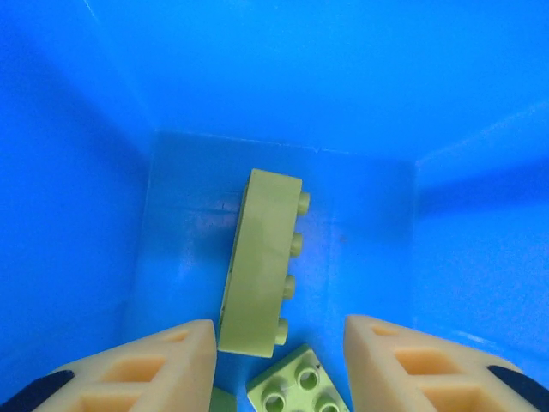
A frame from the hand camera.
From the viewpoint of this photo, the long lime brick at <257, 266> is 12 cm away.
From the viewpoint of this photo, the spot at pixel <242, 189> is 15 cm away.
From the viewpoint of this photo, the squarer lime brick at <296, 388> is 13 cm away.
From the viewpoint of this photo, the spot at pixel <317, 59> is 9 cm away.
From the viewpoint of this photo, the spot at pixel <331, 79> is 10 cm away.
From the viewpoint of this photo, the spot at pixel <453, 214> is 13 cm away.
